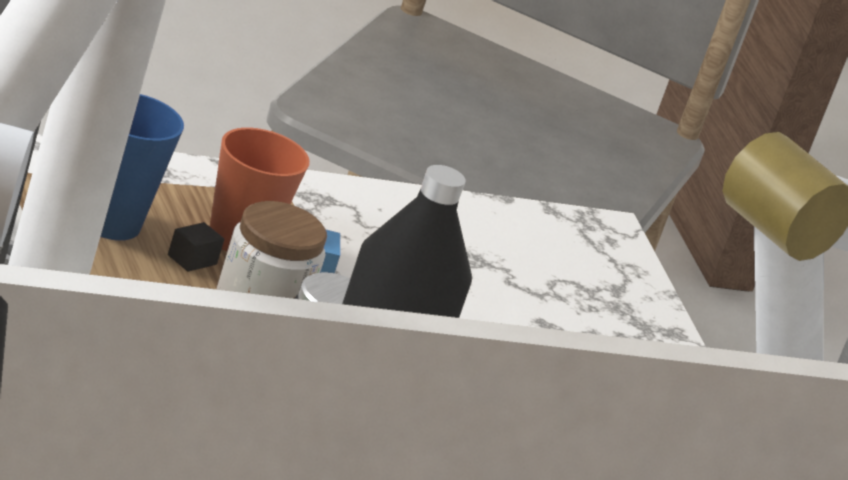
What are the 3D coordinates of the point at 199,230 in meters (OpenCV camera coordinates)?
(-0.196, -0.008, 2.603)

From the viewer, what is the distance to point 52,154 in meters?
1.845

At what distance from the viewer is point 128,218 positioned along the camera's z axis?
2.595m

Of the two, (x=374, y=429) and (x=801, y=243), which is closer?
(x=374, y=429)

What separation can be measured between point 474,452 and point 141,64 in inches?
12.74

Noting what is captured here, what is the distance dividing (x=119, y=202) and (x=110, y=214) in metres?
0.016

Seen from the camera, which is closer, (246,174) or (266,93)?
(246,174)

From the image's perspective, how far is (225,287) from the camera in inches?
99.35

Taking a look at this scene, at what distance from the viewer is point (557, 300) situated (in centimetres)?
274.7

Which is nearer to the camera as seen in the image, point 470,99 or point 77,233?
point 77,233

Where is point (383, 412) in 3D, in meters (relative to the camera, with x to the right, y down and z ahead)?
(-0.025, 0.107, 1.856)

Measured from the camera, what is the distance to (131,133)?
103.25 inches

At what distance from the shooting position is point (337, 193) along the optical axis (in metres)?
2.800

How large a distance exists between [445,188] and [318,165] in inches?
82.82

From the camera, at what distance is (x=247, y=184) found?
260.0cm

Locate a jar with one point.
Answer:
(273, 250)

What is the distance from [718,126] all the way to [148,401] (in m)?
2.618

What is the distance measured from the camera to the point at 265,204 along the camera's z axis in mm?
2533
